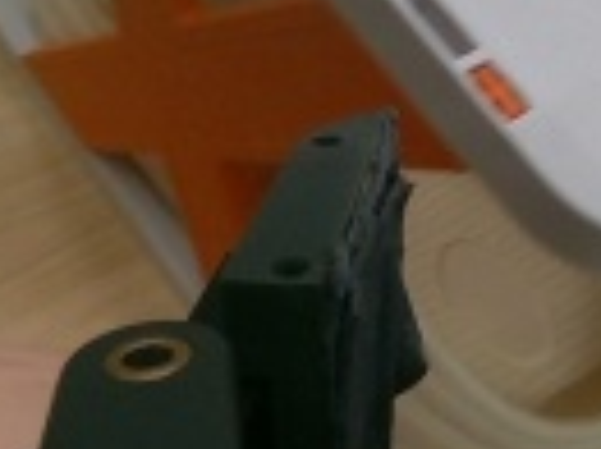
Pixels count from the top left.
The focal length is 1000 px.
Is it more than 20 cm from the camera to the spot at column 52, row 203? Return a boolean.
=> True
